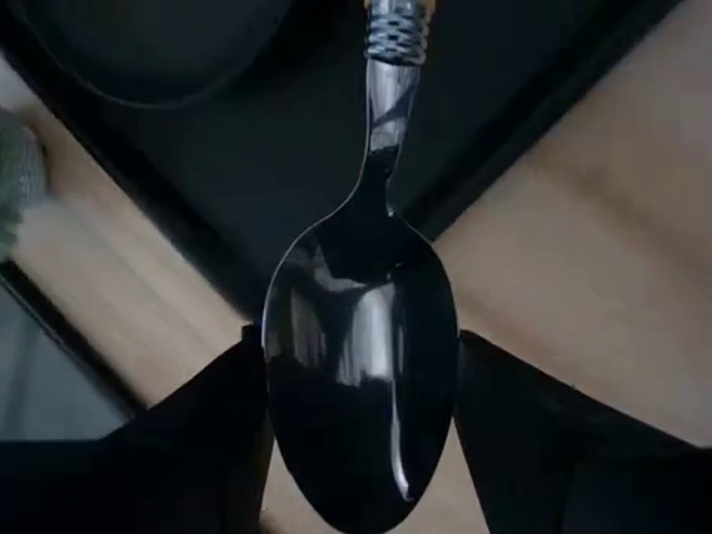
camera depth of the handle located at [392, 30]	83 millimetres
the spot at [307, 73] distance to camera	250 millimetres
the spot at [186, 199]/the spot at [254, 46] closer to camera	the spot at [254, 46]
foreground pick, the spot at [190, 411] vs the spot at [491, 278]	the spot at [190, 411]
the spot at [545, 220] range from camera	229 millimetres
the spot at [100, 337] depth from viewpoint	432 millimetres
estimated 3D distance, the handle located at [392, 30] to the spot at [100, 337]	440 millimetres
